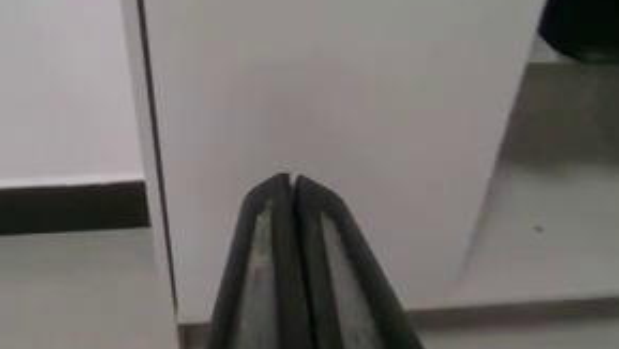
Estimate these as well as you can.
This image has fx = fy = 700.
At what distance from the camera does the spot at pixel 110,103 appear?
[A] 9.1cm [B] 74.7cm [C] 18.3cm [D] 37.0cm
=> [B] 74.7cm
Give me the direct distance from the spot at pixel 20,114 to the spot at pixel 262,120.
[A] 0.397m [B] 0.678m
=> [A] 0.397m
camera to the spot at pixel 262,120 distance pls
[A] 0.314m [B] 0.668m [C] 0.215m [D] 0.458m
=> [D] 0.458m
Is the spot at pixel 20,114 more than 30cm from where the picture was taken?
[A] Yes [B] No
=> [A] Yes
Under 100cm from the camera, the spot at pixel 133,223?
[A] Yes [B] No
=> [A] Yes
